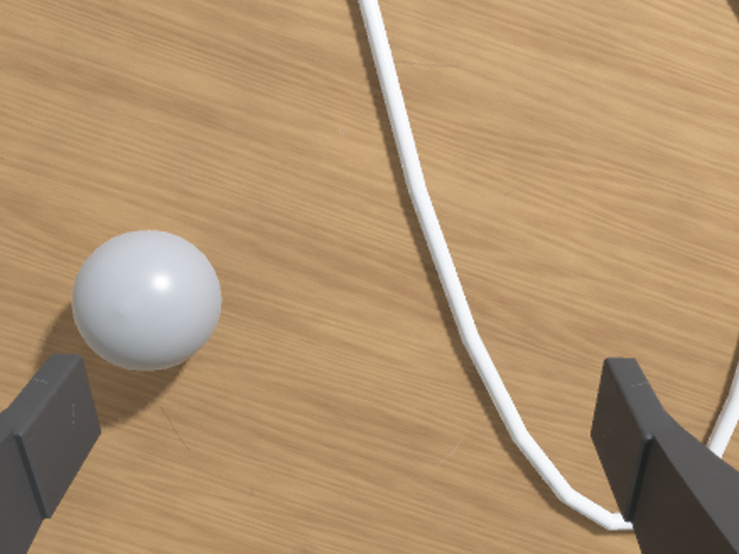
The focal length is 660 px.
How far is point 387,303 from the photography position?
22.6 cm

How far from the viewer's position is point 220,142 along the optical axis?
22.1cm

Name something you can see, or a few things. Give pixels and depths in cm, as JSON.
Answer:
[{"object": "ball", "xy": [145, 299], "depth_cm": 18.4}]

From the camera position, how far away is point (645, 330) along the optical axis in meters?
0.228

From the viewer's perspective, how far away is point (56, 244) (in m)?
0.224

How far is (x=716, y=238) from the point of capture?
0.738 ft

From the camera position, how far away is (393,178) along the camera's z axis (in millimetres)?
222

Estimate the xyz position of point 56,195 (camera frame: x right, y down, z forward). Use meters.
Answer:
(-0.103, -0.027, 0.223)

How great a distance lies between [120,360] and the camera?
192mm

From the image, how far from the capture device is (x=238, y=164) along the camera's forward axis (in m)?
0.222

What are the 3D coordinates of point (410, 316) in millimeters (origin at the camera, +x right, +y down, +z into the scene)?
(14, 14, 227)

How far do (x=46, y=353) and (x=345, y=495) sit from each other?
0.371ft

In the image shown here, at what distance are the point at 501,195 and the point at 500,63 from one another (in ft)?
0.142
